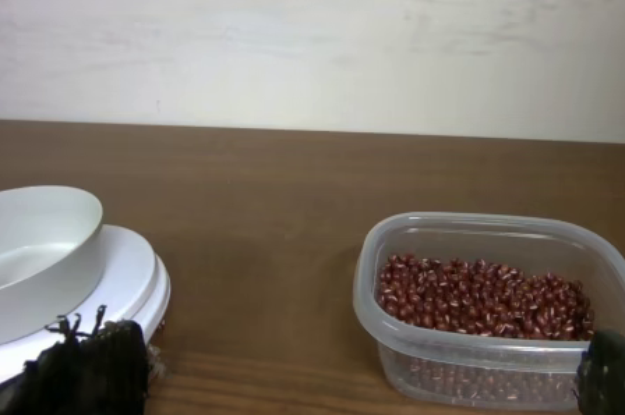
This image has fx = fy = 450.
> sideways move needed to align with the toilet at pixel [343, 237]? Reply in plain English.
I can't find the toilet in this picture.
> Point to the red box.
I don't see the red box anywhere in the frame.
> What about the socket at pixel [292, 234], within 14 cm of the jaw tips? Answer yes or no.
This image doesn't seem to have a socket in it.
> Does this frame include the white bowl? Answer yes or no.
Yes.
